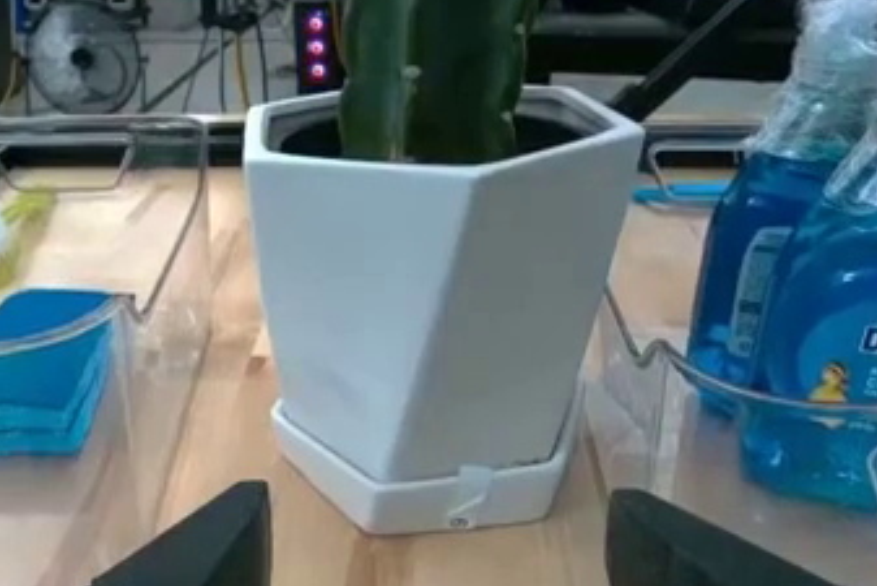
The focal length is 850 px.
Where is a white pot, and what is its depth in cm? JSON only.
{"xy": [430, 261], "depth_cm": 26.2}
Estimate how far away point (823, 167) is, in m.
0.320
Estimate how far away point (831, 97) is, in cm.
31.1
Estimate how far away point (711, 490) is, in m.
0.317
